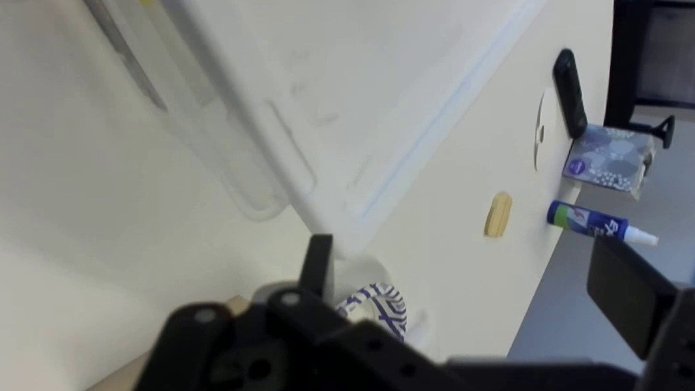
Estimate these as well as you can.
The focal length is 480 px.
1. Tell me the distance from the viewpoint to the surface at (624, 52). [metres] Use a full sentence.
The distance between the lens and the surface at (624, 52) is 2.058 meters.
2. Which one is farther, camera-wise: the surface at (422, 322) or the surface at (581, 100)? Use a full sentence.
Between the surface at (422, 322) and the surface at (581, 100), the greater distance from the camera belongs to the surface at (581, 100).
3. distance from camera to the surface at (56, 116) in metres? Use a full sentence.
The camera is separated from the surface at (56, 116) by 0.279 meters.
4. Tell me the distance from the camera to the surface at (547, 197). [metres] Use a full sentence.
The photo places the surface at (547, 197) at a depth of 0.909 meters.
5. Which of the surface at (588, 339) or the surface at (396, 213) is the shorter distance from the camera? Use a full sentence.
Weighing the surface at (588, 339) against the surface at (396, 213) for camera distance, the nearer is the surface at (396, 213).
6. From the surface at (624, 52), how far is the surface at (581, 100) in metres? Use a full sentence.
The actual distance between the surface at (624, 52) and the surface at (581, 100) is close to 1.503 meters.
